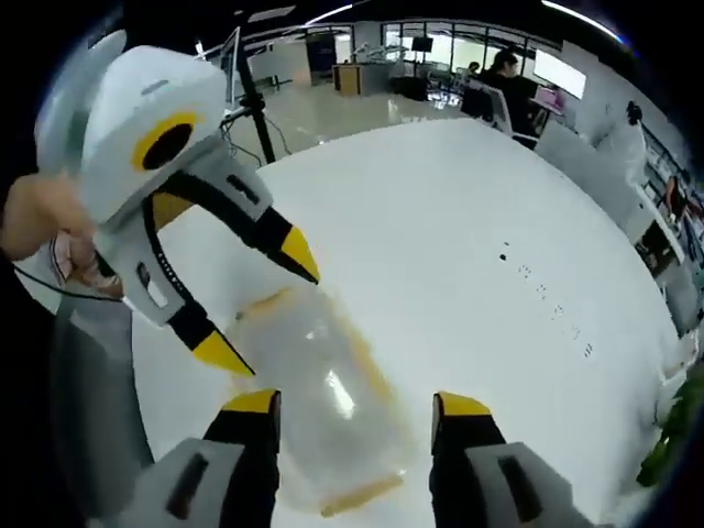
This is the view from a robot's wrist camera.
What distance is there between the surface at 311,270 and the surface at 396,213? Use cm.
roughly 23.0 cm
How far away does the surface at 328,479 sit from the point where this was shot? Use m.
About 0.164 m.
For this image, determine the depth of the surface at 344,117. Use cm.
The camera is 275.4 cm from the surface at 344,117.
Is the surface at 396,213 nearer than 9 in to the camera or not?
No.
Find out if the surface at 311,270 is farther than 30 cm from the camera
No.
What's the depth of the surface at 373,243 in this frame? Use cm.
Roughly 31.8 cm.
